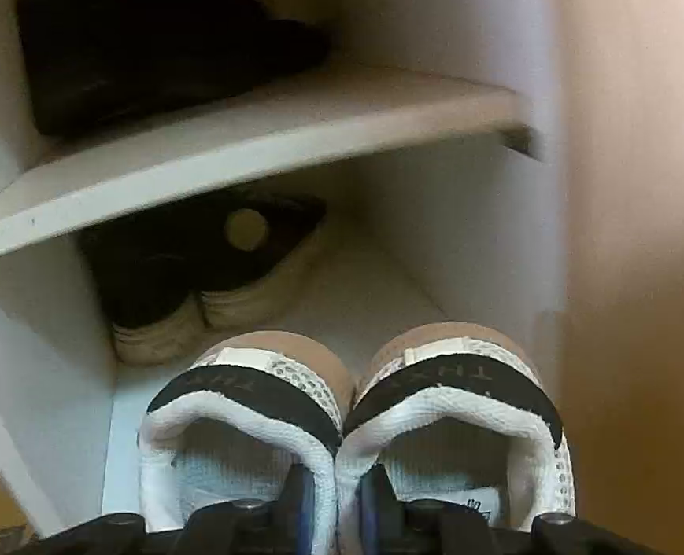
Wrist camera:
<question>At what distance from the camera does point (104, 189) appear?
A. 22 cm B. 2 cm C. 11 cm D. 5 cm</question>
<answer>A. 22 cm</answer>
<question>Which one is more in the foreground, point (243, 315) or point (682, 62)?
A. point (243, 315) B. point (682, 62)</question>
<answer>B. point (682, 62)</answer>
<question>How much distance separates the camera from point (638, 242)?
A. 18 cm B. 10 cm</question>
<answer>A. 18 cm</answer>
<question>What's the straight distance from point (104, 189) over to point (514, 89)?
A. 11 cm B. 17 cm</question>
<answer>B. 17 cm</answer>
<question>Which sits closer to the camera, point (354, 491) or point (564, 361), in this frame?
A. point (354, 491) B. point (564, 361)</question>
<answer>A. point (354, 491)</answer>
